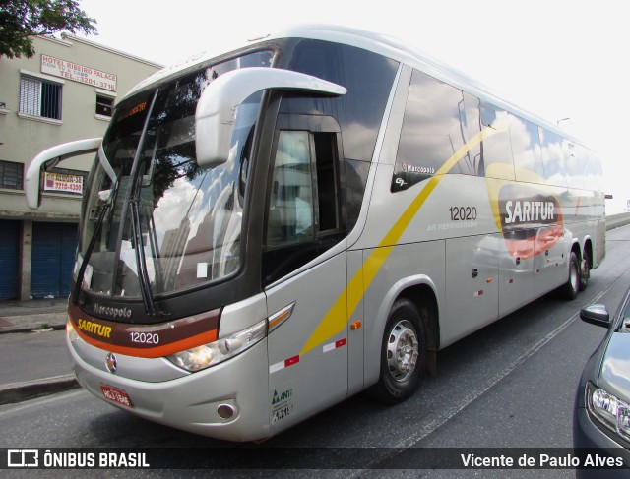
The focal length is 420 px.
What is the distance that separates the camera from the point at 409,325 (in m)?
4.26

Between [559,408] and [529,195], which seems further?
[529,195]

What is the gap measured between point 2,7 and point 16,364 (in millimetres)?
8569

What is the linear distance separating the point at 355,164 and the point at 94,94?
15.7 metres

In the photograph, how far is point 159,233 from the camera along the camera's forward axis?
296 centimetres

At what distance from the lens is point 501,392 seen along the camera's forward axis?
4.40 meters

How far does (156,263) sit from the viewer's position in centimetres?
289

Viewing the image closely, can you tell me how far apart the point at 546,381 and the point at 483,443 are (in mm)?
1736

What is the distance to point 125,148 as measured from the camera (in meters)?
3.59

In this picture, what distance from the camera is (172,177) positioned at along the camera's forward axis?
10.2 feet

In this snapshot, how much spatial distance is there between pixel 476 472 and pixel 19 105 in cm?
1683

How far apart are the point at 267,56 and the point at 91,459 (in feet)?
11.3

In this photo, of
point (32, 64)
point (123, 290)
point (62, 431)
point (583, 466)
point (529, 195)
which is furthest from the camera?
point (32, 64)

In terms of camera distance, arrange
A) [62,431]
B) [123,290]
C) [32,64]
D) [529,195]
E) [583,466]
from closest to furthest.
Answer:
[583,466], [123,290], [62,431], [529,195], [32,64]

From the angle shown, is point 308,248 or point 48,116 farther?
point 48,116

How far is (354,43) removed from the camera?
3.72m

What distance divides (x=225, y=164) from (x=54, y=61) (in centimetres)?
1561

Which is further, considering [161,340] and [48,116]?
[48,116]

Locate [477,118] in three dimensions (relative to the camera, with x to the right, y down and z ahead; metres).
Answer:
(2.13, -1.58, 5.56)

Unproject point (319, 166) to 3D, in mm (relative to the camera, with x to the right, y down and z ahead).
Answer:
(35, -574, 3346)

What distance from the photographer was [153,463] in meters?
3.29

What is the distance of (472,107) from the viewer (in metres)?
5.50

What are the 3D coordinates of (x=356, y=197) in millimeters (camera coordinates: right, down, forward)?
(353, -357, 3586)
